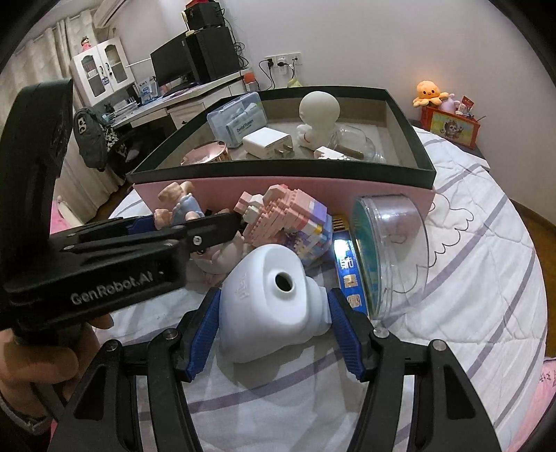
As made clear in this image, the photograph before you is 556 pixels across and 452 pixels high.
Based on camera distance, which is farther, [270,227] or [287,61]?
[287,61]

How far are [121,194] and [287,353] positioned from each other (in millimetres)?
2497

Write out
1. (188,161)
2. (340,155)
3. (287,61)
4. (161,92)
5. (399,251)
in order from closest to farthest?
(399,251), (340,155), (188,161), (287,61), (161,92)

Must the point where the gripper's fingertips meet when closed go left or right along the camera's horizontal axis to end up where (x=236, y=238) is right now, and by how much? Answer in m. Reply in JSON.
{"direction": "left", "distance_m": 0.025}

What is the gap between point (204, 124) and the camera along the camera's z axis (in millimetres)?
289

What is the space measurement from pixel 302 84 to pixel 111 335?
1.464 metres

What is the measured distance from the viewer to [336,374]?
0.097m

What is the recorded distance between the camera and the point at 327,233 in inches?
4.92

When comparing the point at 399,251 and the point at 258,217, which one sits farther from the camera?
the point at 258,217

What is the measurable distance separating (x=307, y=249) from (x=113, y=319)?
17.7 centimetres

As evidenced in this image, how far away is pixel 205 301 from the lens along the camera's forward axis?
96mm

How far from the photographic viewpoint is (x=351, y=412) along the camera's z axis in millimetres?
80

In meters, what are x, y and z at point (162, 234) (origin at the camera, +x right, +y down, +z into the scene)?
(-0.050, -0.002, 0.087)

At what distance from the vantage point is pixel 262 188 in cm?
15.2

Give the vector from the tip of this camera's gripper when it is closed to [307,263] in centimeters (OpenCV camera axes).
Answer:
(2.1, -2.0, 1.0)

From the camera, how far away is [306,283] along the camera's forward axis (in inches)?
3.70

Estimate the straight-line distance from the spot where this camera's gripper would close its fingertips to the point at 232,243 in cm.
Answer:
4.3

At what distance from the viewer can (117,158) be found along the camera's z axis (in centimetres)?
134.5

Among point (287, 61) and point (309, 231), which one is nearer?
point (309, 231)

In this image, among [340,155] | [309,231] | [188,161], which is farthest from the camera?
[188,161]

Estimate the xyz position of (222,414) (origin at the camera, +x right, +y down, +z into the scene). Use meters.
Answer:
(-0.030, 0.102, 0.090)

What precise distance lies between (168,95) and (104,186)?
4.479ft

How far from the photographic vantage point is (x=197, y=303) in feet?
0.465

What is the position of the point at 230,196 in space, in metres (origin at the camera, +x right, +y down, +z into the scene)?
(-0.035, -0.033, 0.168)

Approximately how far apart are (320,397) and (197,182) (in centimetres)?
17.5

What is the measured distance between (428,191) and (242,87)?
55.65 inches

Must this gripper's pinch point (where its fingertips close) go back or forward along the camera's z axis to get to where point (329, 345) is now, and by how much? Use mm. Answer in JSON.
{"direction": "back", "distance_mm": 21}
